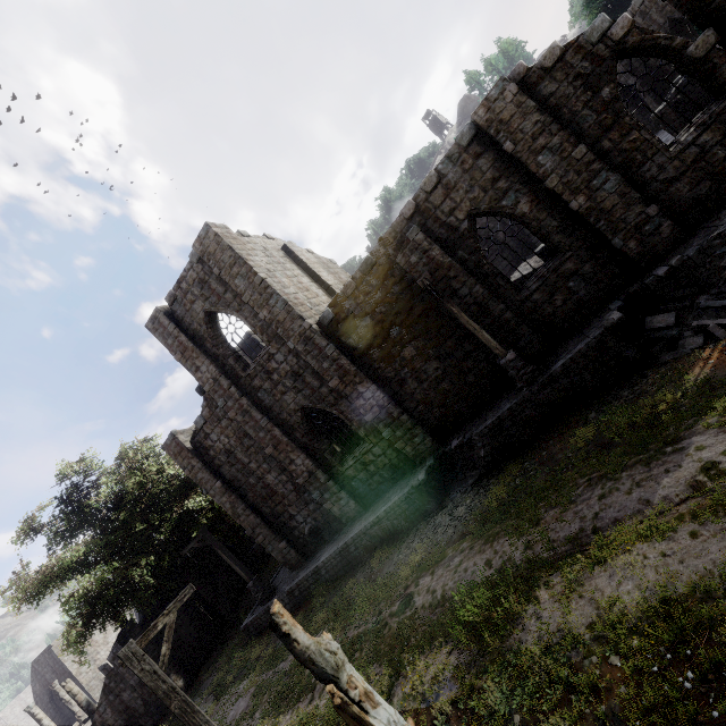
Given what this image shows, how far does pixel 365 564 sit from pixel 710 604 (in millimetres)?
11405

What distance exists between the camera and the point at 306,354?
14680 mm

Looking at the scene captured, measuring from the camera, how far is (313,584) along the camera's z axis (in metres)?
15.6

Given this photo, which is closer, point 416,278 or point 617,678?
point 617,678

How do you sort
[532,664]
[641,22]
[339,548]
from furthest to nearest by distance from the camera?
[641,22]
[339,548]
[532,664]

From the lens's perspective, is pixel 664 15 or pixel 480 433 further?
pixel 664 15

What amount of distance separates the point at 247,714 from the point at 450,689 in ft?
31.0

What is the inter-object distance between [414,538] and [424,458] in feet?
9.70

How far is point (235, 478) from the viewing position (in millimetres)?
17906

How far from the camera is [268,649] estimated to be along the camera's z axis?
15.1 meters

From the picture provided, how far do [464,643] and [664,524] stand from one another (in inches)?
168

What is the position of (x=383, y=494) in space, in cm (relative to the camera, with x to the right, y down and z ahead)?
(90, 565, 1564)

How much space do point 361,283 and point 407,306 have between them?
1971 mm

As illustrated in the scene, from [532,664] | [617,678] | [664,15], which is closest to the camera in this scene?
[617,678]

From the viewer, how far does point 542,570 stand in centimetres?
719

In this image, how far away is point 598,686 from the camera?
495cm

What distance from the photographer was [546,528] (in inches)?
314

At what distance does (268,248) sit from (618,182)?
14.2 meters

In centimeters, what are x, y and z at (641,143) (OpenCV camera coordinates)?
(791, -623, 1030)

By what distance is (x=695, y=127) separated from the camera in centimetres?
993

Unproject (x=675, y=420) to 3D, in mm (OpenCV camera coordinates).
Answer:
(6487, 1189, 7535)

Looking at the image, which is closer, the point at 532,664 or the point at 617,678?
the point at 617,678

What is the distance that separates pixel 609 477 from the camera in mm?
7629
